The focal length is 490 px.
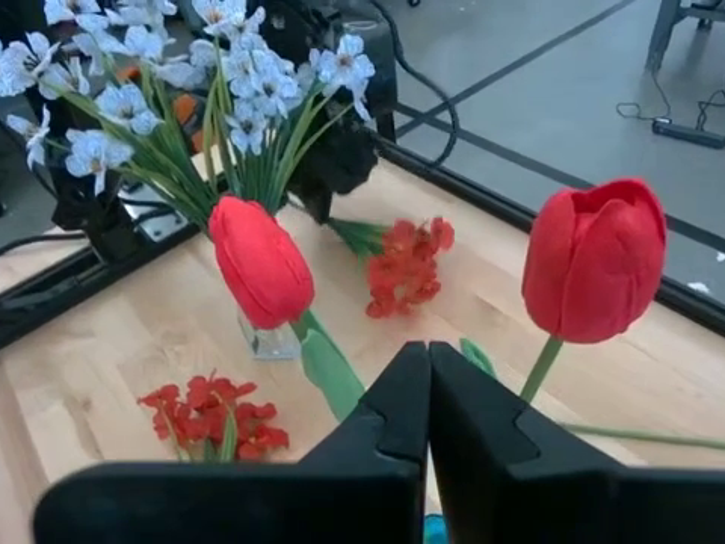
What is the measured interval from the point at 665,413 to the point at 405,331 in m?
0.244

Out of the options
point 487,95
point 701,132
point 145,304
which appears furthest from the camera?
point 487,95

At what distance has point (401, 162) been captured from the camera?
709 mm

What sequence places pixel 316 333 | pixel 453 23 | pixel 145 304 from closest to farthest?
1. pixel 316 333
2. pixel 145 304
3. pixel 453 23

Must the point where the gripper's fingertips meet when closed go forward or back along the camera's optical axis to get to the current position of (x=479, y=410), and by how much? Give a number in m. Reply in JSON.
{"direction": "back", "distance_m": 0.037}

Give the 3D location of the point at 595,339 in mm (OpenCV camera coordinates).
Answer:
(63, 18, 129)

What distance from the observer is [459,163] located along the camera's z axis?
2.207 meters

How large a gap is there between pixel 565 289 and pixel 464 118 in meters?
2.509

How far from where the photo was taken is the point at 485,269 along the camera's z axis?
548 mm

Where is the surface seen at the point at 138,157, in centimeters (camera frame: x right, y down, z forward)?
(-16.1, -8.2, 35.9)

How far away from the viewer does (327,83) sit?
0.381m

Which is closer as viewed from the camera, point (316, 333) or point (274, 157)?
point (316, 333)

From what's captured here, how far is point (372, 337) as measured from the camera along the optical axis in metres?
0.507

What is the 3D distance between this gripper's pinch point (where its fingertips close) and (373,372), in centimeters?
37.7

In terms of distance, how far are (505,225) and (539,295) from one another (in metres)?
0.485

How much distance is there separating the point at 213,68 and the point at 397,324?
0.960 ft

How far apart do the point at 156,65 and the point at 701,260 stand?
1.812 m

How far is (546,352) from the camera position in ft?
0.505

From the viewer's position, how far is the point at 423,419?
0.227 feet

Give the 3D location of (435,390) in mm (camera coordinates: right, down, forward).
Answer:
(13, 21, 84)

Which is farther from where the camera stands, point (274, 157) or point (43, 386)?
point (43, 386)

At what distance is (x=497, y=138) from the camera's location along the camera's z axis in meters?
2.285

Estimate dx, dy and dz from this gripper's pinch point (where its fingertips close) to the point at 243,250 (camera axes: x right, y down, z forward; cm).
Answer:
(-5.2, -2.6, 4.5)

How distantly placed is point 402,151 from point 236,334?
0.358 m

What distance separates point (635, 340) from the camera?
17.87 inches

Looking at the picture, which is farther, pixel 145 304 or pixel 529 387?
pixel 145 304

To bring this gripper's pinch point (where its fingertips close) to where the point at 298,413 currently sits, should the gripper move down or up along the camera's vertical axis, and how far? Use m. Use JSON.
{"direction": "down", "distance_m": 0.113}
